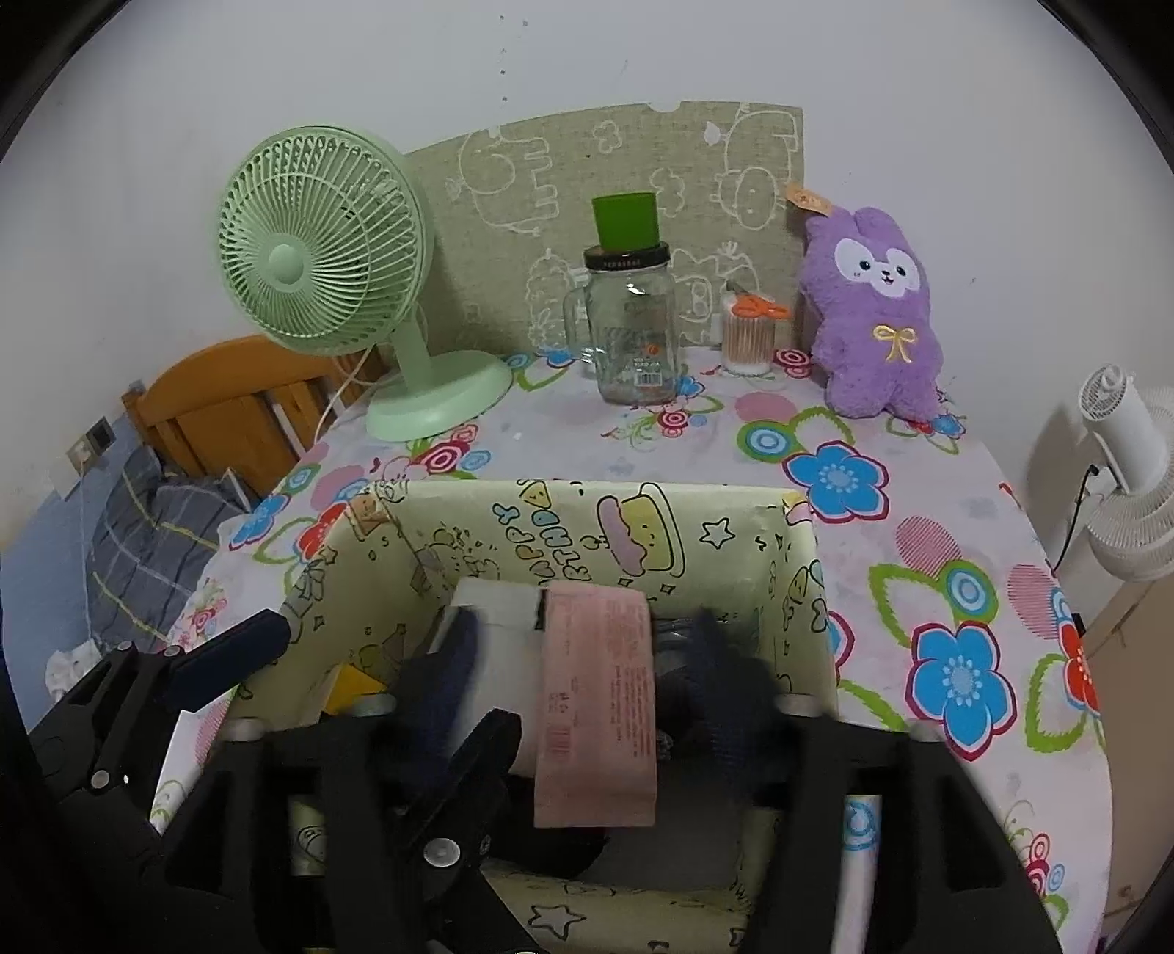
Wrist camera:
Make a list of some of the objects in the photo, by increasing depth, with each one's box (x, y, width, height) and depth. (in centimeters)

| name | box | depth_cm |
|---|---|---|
| pink packet | [534, 582, 123, 246] | 12.3 |
| green desk fan | [219, 126, 292, 316] | 24.8 |
| purple plush toy | [800, 208, 143, 214] | 30.8 |
| glass mason jar | [564, 242, 115, 164] | 35.0 |
| cotton swab container | [722, 291, 69, 85] | 37.9 |
| wooden chair | [123, 335, 263, 161] | 68.6 |

